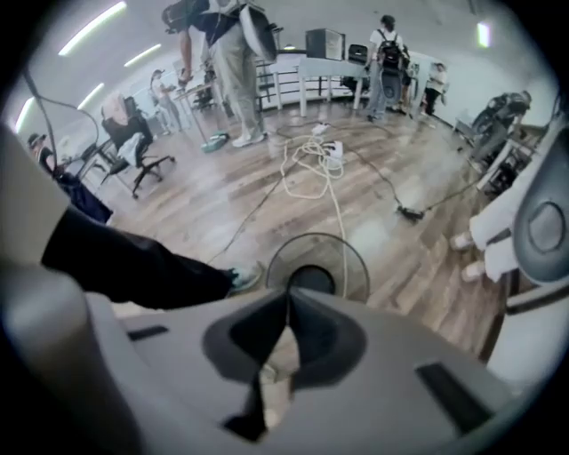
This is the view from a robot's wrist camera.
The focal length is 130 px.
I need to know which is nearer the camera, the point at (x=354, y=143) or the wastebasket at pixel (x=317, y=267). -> the wastebasket at pixel (x=317, y=267)
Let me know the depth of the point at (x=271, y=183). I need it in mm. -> 867 millimeters
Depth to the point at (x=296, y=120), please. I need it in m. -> 1.528 meters
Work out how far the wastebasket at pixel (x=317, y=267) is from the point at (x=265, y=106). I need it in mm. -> 2761 millimeters
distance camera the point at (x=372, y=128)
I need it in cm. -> 129.4 centimeters
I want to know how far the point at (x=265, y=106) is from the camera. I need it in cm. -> 195.5 centimeters
